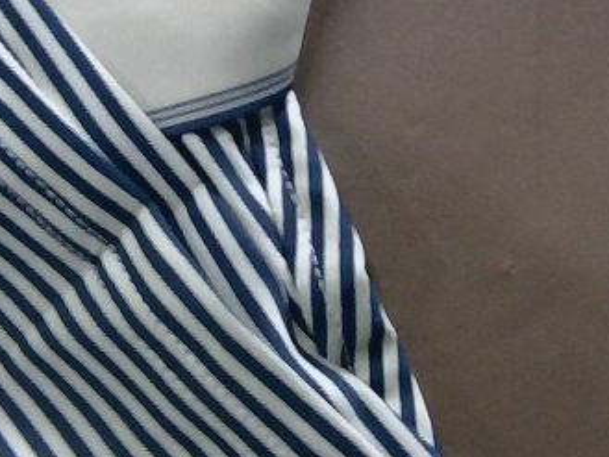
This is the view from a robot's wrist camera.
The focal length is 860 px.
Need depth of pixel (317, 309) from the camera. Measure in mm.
181 millimetres.
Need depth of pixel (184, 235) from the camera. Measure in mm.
183 millimetres.
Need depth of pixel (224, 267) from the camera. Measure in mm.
181 millimetres.
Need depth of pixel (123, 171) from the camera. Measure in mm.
183 millimetres.
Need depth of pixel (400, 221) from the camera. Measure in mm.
186 millimetres.
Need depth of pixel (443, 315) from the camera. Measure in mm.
184 millimetres.
